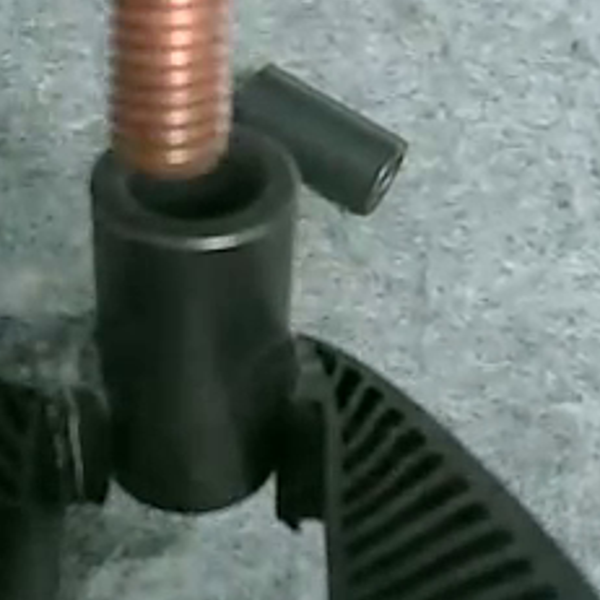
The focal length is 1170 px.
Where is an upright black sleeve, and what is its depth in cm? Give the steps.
Position in the image: (190, 328)
Edge pixels: (94, 320), (289, 320)
Apparent span = 289 - 94 = 195 px
True span: about 1.8 cm
Depth = focal length * true span / apparent span = 1170 * 1.8 / 195 = 10.8 cm
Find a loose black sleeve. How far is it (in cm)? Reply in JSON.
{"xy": [331, 138], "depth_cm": 23.5}
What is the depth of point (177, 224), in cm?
10.0
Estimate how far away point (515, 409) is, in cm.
22.0
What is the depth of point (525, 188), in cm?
25.2
